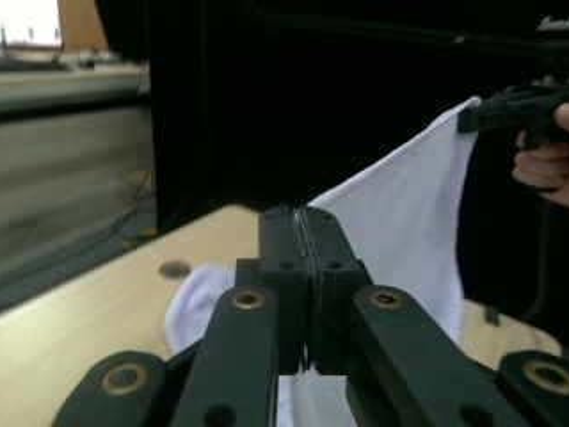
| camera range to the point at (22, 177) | 1.45 m. |
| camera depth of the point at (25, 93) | 1.29 m. |
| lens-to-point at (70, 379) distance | 0.40 m. |
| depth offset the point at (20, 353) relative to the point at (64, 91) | -0.99 m. |
